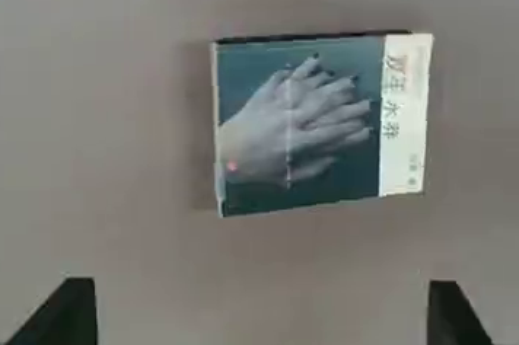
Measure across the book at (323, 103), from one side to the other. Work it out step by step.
Actual size: about 16.2 cm
Edges: (321, 35), (327, 201)
Size in the image = sqrt((327 - 321)^2 + (201 - 35)^2) = 166 px
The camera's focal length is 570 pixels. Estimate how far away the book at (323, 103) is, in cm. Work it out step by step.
Distance from the camera = focal length * actual size / size in the image = 570 * 16.2 / 166 = 55.6 cm
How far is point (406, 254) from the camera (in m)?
0.618
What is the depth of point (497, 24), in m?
0.567
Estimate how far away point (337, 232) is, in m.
0.593
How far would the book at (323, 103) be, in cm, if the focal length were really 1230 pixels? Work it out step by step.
Distance from the camera = focal length * actual size / size in the image = 1230 * 16.2 / 166 = 120.0 cm
